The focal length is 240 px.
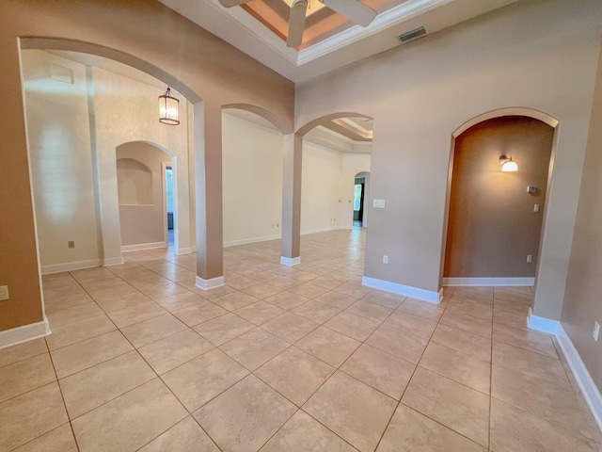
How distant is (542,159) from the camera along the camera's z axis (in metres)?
3.52

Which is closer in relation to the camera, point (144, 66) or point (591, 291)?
point (591, 291)

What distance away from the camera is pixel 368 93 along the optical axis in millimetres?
3541

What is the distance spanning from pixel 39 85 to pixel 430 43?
5.66 meters

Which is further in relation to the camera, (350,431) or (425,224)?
(425,224)

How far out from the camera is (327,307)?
2971 mm

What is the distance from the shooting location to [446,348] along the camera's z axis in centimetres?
220

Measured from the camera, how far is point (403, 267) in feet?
11.2

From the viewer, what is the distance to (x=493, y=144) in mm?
3562

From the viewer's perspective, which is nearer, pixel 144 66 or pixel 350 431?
pixel 350 431

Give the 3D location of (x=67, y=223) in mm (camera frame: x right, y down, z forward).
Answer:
(-4023, -40, 4059)

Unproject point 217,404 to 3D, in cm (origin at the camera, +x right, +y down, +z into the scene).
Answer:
(-54, 116, 154)

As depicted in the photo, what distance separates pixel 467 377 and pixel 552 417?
0.46m

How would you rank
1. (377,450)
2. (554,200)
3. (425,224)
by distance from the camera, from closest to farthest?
(377,450), (554,200), (425,224)

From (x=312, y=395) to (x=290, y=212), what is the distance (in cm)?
337

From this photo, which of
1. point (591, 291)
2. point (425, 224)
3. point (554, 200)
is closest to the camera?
point (591, 291)

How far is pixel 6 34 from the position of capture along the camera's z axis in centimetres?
189

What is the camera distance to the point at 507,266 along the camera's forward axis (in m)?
3.83

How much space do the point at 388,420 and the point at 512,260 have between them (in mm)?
3770

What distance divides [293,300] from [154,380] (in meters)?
1.72

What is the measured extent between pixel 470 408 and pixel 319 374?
1.02 metres

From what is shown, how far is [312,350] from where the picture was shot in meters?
2.11

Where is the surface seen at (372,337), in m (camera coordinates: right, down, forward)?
(0.71, 1.11, 2.34)
